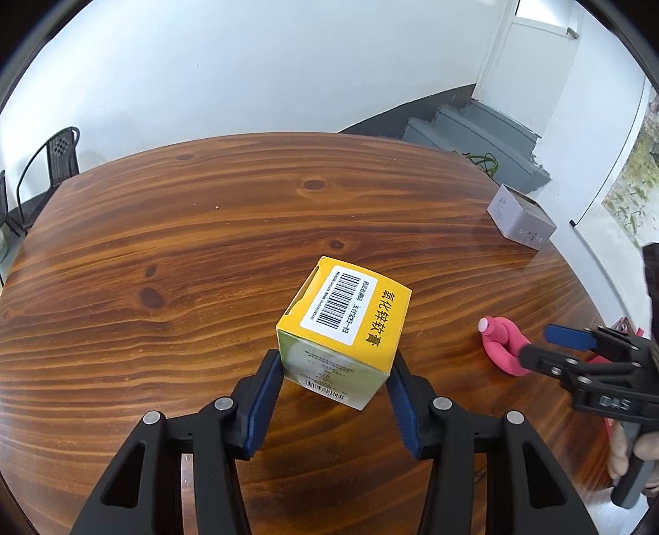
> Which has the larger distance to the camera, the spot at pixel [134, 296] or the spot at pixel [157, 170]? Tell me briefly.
The spot at pixel [157, 170] is farther.
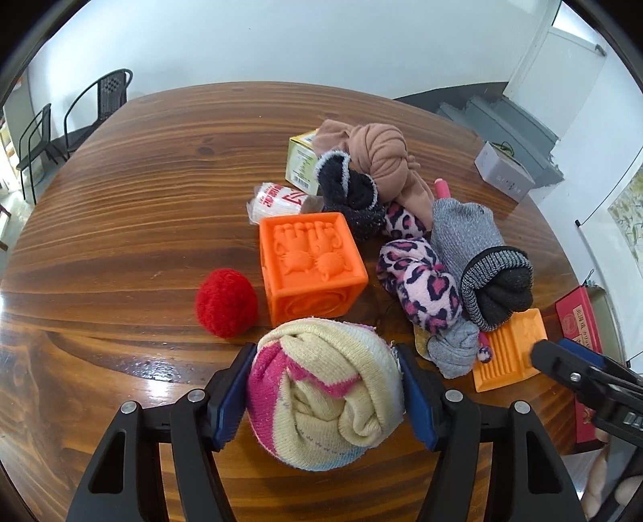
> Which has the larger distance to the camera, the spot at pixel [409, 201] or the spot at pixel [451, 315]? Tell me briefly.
The spot at pixel [409, 201] is farther.
